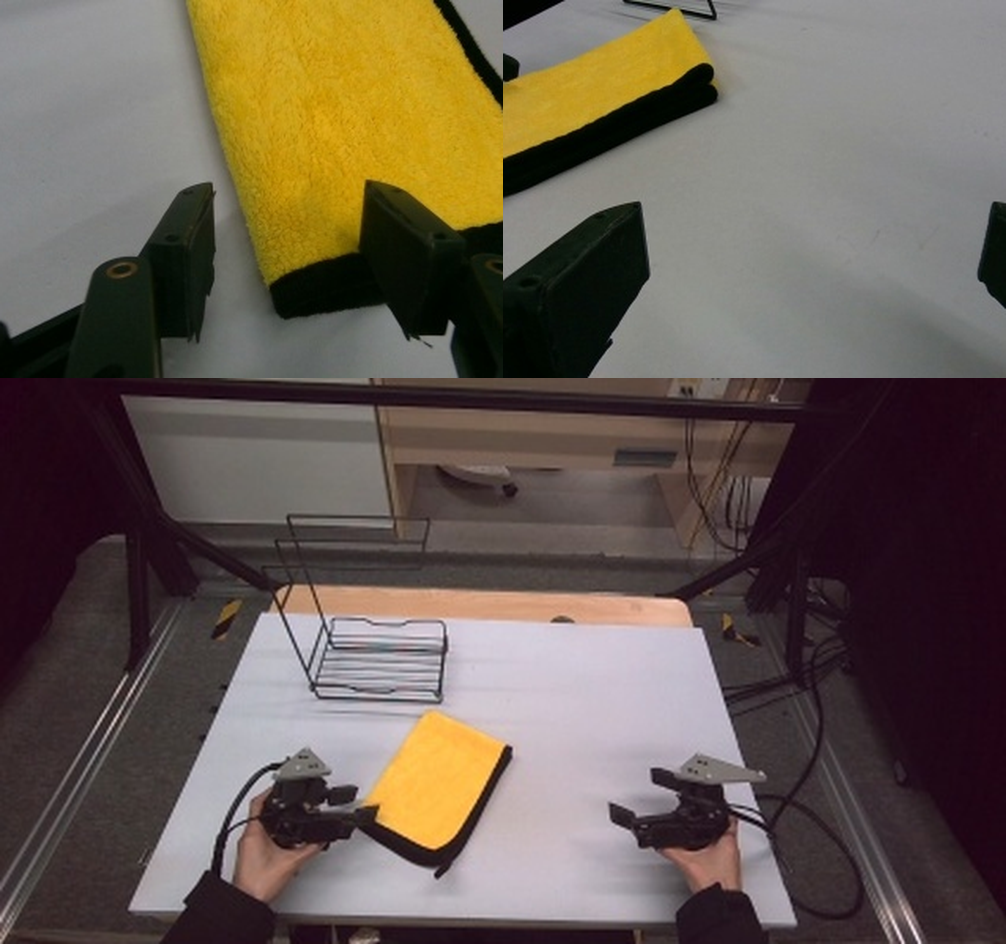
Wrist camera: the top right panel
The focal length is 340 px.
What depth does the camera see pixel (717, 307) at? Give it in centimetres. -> 14.8 cm
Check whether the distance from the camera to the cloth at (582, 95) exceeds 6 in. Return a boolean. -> true
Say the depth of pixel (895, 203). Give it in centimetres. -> 15.5 cm
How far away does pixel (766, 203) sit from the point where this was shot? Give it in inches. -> 7.0 in
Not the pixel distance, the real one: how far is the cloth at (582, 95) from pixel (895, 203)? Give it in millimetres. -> 260 mm
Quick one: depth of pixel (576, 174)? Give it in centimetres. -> 24.1 cm
